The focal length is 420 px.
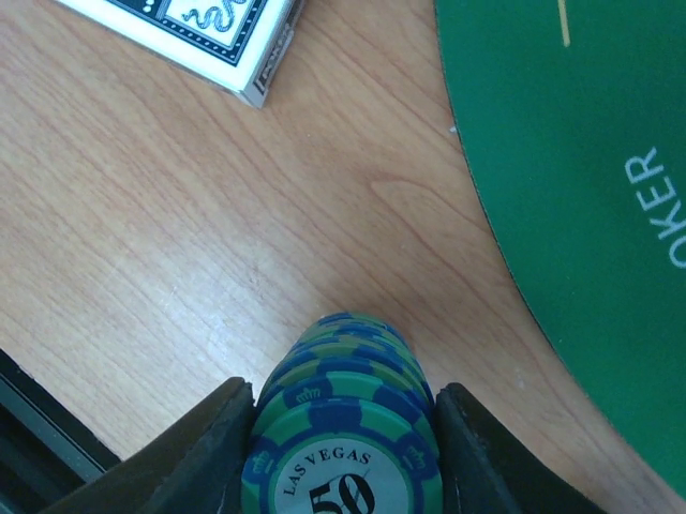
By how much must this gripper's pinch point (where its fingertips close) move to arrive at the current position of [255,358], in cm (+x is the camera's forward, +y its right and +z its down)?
(4.1, -3.0, -0.1)

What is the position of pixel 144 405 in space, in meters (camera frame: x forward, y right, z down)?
(0.139, -0.067, 0.050)

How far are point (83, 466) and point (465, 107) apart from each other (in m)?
0.173

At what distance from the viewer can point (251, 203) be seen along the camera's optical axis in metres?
0.132

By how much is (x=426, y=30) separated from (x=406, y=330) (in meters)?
0.092

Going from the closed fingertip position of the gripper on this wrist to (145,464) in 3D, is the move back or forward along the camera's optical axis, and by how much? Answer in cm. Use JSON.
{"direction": "back", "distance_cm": 4.0}

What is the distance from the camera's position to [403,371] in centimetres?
9.2

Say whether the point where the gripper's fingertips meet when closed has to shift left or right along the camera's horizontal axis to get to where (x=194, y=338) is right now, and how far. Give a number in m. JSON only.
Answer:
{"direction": "left", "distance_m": 0.050}

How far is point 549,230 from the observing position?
12.7 centimetres

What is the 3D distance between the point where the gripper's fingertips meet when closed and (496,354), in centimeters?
6.0

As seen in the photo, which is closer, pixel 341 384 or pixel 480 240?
pixel 341 384

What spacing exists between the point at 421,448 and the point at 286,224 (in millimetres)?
78

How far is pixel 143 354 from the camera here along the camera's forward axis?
13.8cm

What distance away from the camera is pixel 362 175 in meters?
0.130

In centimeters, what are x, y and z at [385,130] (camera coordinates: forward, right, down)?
(12.8, 1.3, -3.9)

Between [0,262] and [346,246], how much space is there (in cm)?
11.5

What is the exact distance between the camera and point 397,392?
82 millimetres

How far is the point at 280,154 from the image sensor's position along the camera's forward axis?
0.428 feet

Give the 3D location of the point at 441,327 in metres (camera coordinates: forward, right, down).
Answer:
(0.133, 0.031, 0.022)

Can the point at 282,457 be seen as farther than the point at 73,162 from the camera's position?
No

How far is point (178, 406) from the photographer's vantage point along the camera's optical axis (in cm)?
13.9

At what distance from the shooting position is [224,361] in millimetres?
137

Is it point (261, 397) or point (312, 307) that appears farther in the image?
point (312, 307)

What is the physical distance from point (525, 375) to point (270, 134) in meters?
0.111

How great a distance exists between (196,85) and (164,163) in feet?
0.086
